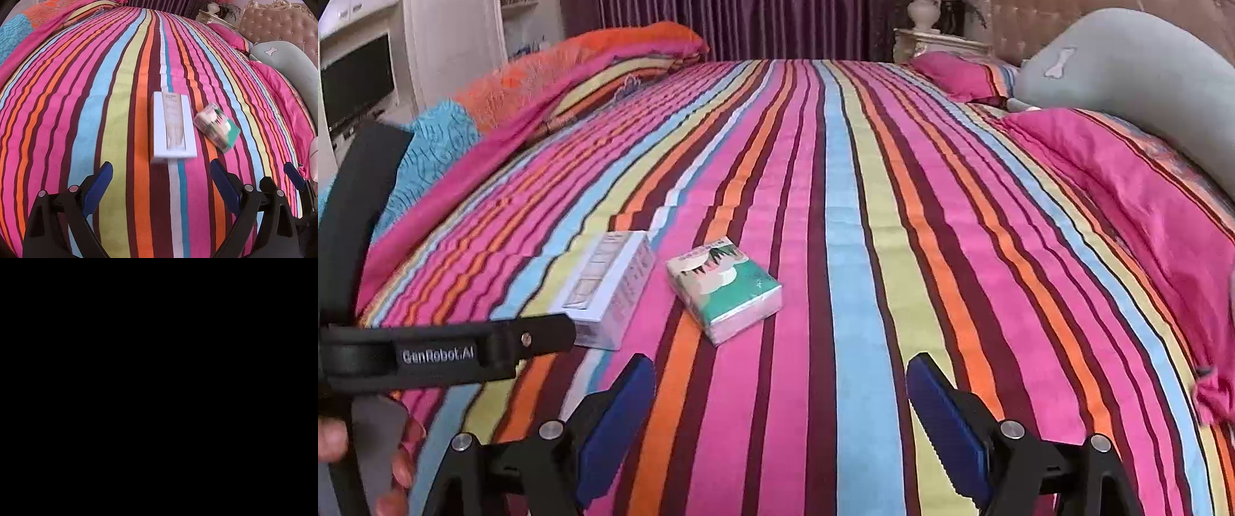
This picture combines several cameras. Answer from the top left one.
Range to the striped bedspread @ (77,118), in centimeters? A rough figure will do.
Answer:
roughly 14 centimeters
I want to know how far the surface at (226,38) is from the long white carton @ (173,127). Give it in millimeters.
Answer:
roughly 932 millimeters
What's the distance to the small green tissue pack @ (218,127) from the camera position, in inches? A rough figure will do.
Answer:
roughly 6 inches
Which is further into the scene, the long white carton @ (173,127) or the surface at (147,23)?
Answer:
the surface at (147,23)
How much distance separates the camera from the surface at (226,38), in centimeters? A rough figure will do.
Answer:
roughly 64 centimeters
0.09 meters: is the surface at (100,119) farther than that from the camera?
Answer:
yes
